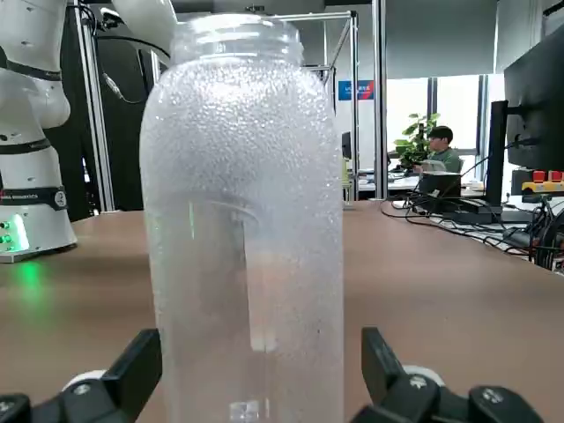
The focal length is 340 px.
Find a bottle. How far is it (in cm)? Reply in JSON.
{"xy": [248, 211], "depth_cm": 12.7}
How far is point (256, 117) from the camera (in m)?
0.124
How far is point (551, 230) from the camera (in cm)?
58.0
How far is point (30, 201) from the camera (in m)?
0.732
